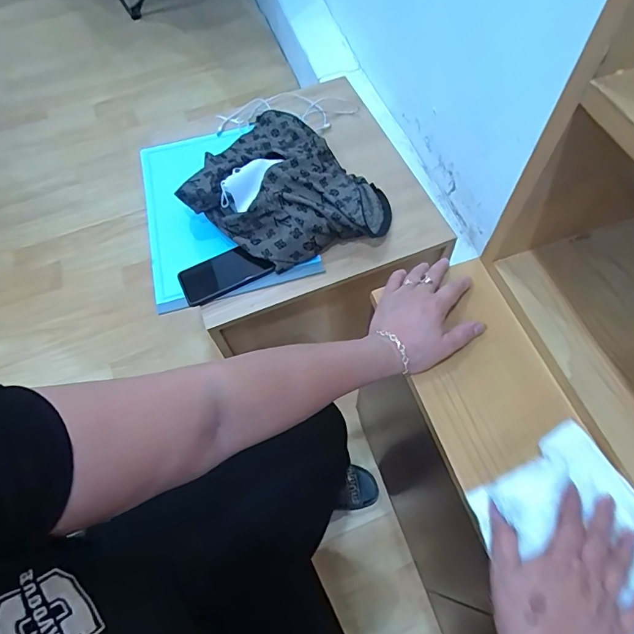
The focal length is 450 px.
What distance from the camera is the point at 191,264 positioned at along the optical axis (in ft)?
2.688

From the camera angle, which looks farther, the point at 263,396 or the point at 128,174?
the point at 128,174

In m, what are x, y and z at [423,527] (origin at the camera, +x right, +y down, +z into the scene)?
(0.222, 0.438, 0.953)

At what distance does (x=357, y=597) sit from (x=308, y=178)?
815 mm

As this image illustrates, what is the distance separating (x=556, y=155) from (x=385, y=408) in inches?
29.65

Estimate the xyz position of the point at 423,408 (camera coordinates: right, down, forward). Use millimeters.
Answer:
(112, 95, 473)

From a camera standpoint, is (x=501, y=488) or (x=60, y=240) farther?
(x=60, y=240)

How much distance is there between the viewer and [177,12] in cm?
186.9

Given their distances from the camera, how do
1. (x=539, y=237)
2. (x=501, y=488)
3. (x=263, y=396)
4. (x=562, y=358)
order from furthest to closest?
(x=539, y=237)
(x=562, y=358)
(x=501, y=488)
(x=263, y=396)

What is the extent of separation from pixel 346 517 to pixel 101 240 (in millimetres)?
1020

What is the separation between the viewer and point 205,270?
0.810m

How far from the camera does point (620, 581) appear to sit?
1.239 ft

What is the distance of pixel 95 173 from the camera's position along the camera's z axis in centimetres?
141.2

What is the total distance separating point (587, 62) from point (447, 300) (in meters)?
0.247

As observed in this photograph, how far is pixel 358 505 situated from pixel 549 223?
2.356 ft

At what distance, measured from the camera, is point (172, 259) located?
816 millimetres

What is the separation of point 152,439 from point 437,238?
2.215ft

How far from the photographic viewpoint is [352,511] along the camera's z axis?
97.3 centimetres

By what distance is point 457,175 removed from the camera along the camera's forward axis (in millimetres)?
1098

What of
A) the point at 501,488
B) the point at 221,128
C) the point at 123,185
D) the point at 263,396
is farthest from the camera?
the point at 123,185

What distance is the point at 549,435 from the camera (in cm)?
44.5

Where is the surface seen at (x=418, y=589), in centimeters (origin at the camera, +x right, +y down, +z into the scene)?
(20.2, 53.8, 90.7)

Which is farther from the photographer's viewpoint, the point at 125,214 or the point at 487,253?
the point at 125,214
